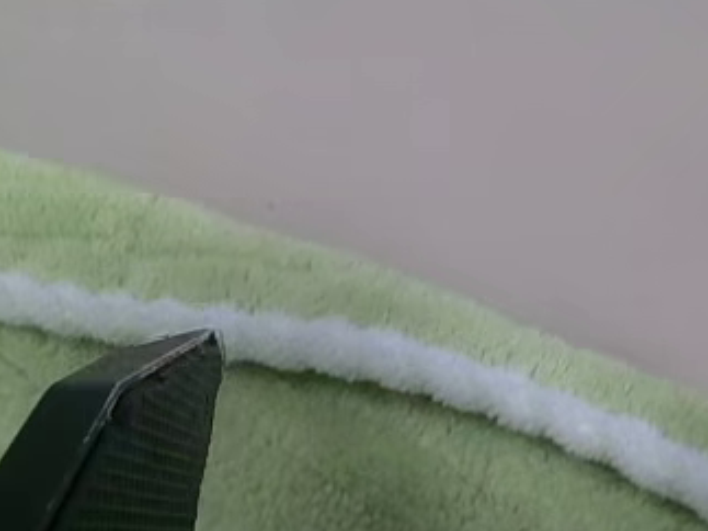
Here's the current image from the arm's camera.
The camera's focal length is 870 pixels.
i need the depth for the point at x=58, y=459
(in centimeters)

roughly 6.8 centimetres

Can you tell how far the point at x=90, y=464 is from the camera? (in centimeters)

roughly 6.9 centimetres

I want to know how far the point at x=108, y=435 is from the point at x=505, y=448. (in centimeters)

roughly 7.7 centimetres

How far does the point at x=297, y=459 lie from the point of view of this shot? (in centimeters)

roughly 13.5 centimetres

